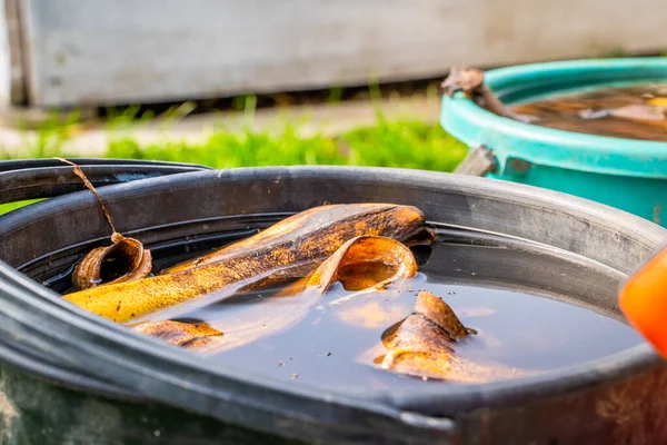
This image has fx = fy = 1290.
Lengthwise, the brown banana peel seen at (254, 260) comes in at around 20.0 centimeters.
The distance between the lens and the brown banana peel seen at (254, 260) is 70.4 centimeters.
